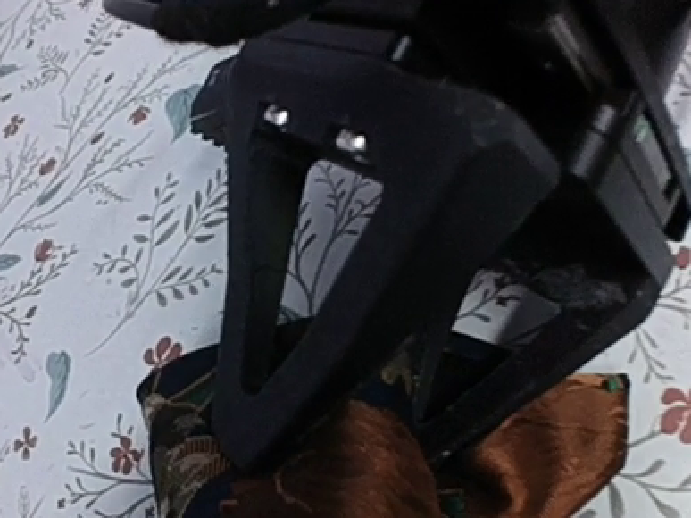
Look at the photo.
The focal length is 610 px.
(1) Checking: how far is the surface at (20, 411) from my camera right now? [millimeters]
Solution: Depth: 212 millimeters.
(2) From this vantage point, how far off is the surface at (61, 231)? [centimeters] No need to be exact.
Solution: I'd say 25 centimeters.
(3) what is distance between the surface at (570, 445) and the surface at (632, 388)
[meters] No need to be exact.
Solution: Close to 0.03 meters.
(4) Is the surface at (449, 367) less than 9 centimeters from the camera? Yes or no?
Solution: No
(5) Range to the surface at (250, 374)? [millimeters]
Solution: Estimated at 111 millimeters.
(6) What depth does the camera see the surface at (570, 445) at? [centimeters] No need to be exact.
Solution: About 14 centimeters.
